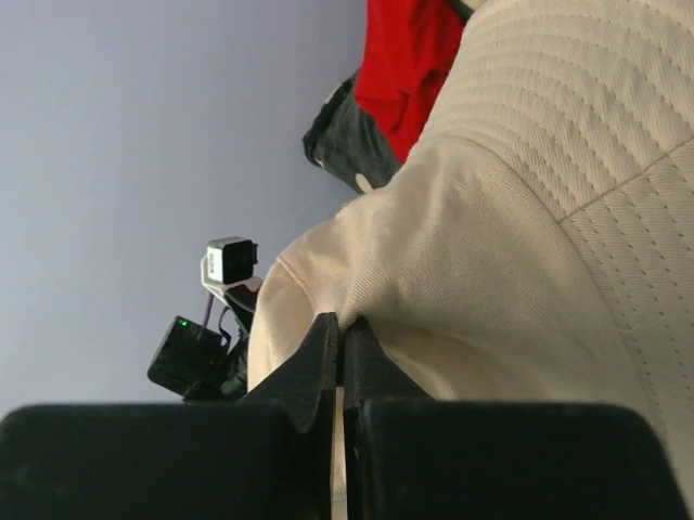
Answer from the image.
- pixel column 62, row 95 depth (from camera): 718 millimeters
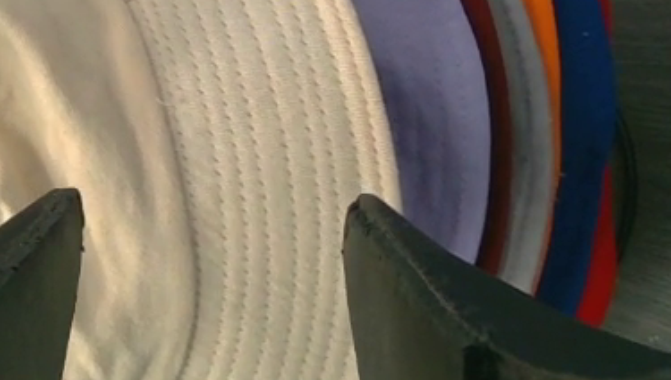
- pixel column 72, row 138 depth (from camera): 197 millimeters
